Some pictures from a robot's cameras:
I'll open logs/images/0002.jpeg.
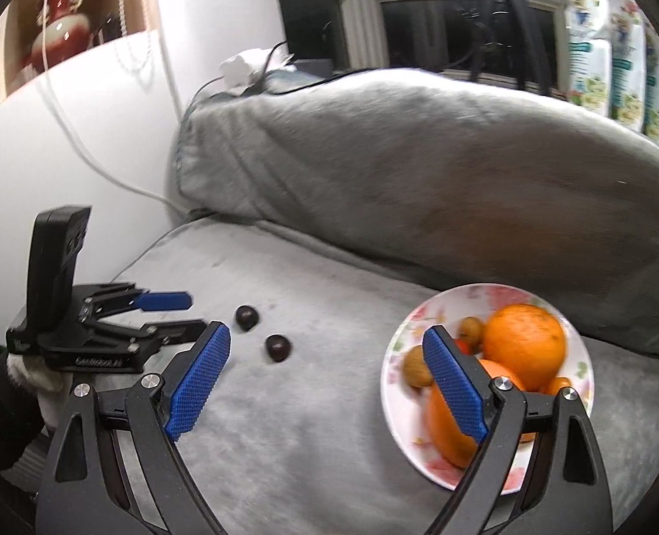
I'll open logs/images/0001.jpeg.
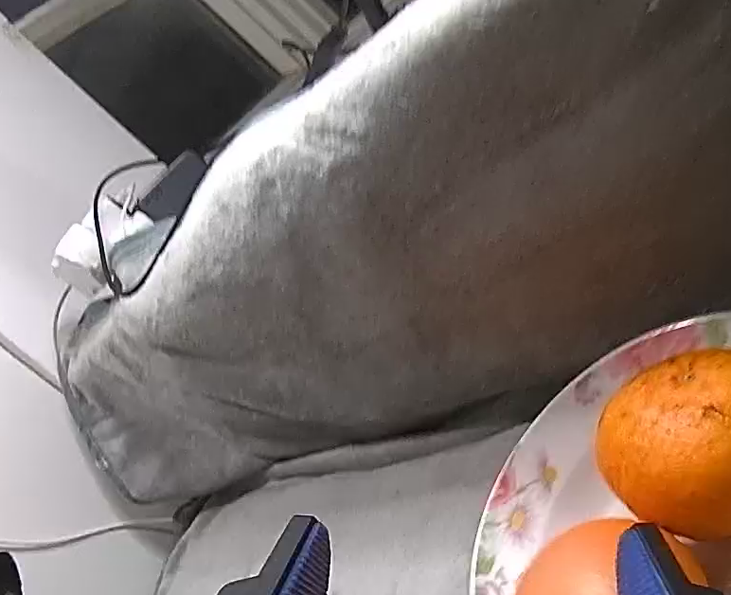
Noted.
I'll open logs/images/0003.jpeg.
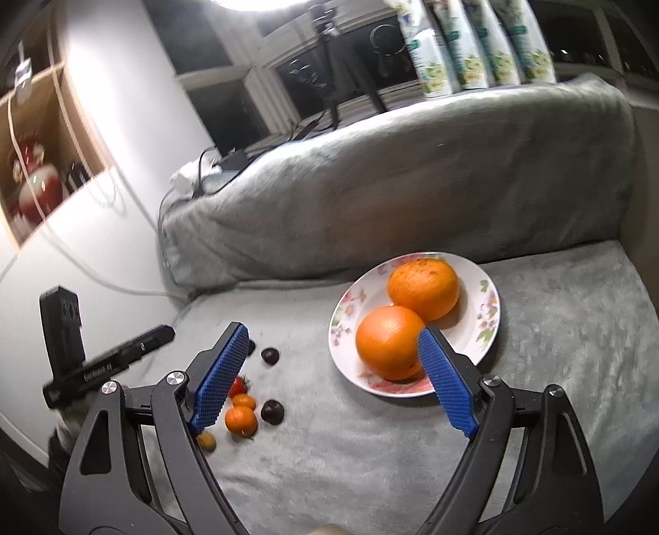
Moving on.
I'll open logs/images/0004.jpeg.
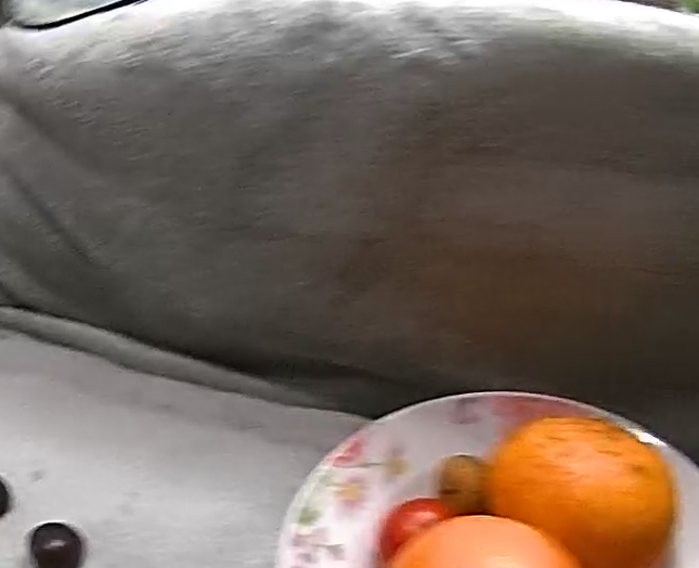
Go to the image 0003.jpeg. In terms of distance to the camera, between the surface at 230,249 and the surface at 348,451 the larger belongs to the surface at 230,249.
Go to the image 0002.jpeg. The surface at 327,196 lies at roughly 10.6 in from the camera.
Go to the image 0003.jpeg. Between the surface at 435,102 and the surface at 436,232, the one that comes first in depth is the surface at 435,102.
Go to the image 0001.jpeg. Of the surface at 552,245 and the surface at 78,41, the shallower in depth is the surface at 552,245.
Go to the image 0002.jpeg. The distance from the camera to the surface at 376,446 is 6.2 in.
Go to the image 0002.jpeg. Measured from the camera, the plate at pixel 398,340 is 7.6 in away.
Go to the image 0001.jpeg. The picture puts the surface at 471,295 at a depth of 9.4 in.
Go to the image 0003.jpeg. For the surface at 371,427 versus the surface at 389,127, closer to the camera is the surface at 371,427.
